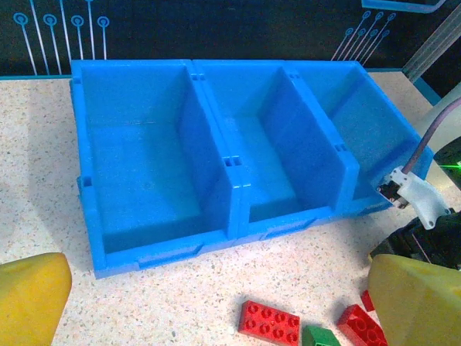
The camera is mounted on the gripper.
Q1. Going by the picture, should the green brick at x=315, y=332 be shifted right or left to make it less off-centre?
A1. left

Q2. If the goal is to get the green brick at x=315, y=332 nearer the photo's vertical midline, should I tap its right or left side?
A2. right

